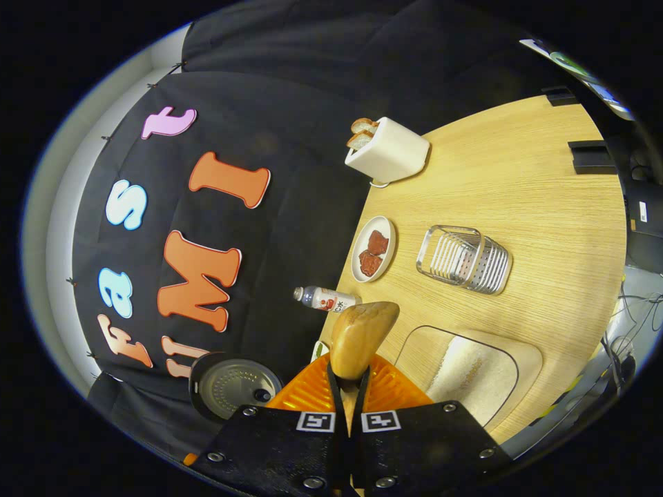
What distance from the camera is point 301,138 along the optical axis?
0.767 m

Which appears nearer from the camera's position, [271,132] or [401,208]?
[401,208]

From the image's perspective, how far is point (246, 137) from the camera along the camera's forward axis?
27.75 inches

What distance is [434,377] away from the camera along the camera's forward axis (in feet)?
0.949

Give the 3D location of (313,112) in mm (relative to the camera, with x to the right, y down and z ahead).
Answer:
(-84, -649, 758)

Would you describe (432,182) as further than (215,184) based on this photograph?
No

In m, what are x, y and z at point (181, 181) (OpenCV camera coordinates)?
(-0.562, -0.285, 0.644)

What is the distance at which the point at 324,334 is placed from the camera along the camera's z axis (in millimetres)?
812

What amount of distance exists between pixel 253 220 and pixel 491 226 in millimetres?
716

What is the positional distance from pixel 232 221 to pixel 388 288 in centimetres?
58.0

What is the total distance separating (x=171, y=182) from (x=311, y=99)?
0.686 meters

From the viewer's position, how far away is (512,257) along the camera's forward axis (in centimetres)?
24.0

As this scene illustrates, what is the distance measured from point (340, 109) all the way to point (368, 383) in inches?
40.75

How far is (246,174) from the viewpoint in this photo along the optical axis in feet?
2.377

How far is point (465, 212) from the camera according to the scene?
0.361 meters

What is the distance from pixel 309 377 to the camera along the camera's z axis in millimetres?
98

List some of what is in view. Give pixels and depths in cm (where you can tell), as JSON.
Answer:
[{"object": "chopstick holder", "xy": [465, 259]}, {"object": "white toaster", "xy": [387, 150], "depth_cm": 45.4}, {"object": "small bottle", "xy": [324, 299], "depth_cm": 56.8}, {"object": "wooden spoon", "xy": [361, 339], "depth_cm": 9.8}]

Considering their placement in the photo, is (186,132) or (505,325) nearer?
(505,325)
